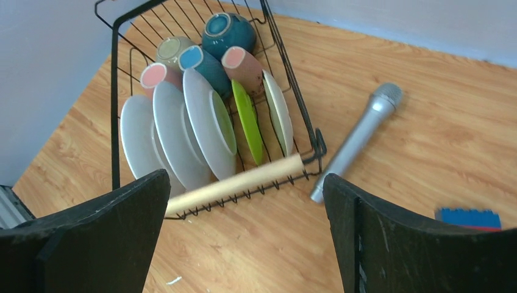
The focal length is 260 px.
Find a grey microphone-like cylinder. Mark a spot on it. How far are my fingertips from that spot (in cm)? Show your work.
Where the fingertips would meet: at (245, 176), depth ~ 14.9 cm
Grey microphone-like cylinder: at (385, 100), depth ~ 42.1 cm
Forward = object depth - fingertip depth = 42.1 - 14.9 = 27.2 cm
Right of the fingertips ~ 21.5 cm
Down from the fingertips ~ -9.0 cm
Distance = sqrt(forward**2 + right**2 + down**2) = sqrt(27.2**2 + 21.5**2 + (-9.0)**2) = 35.8 cm
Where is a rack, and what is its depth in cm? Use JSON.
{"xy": [167, 18], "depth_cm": 73.5}
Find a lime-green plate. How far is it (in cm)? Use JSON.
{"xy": [242, 101], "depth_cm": 39.4}
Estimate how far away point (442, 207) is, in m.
0.363
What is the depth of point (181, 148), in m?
0.376
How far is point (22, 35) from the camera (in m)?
0.629
